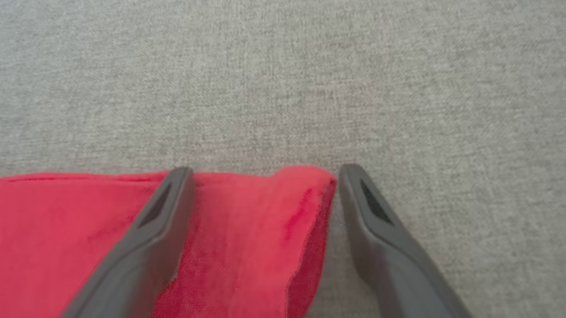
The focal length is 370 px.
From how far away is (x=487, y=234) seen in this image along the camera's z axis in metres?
0.089

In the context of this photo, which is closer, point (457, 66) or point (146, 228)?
point (146, 228)

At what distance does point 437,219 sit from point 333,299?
3.3 centimetres

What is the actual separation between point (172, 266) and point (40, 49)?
0.120 m

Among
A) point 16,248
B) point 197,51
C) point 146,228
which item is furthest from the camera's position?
point 197,51

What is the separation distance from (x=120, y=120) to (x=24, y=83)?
0.169ft

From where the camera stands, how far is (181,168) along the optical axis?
0.105 metres

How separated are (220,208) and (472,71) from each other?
0.086 m

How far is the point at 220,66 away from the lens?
5.04 inches

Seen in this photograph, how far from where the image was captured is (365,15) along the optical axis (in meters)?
0.131

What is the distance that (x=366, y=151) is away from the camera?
104 mm

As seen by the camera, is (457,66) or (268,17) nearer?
(457,66)

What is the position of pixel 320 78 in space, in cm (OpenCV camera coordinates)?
(1.2, -2.6, 11.9)

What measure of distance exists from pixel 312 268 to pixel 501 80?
79 mm

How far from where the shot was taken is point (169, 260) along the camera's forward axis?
8.5 centimetres

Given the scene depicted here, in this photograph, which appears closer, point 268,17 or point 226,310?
point 226,310

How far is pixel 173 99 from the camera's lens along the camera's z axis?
0.124 m

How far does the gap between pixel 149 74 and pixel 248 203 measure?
6.5 cm

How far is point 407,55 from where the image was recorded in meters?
0.119

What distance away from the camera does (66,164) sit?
4.58 inches

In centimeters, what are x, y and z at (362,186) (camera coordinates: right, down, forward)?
(2.1, 0.7, 9.4)

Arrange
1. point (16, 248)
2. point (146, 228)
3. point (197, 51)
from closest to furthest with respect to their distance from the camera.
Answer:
point (146, 228) < point (16, 248) < point (197, 51)

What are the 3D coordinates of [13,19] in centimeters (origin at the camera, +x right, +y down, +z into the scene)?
(-12.4, -6.4, 16.5)
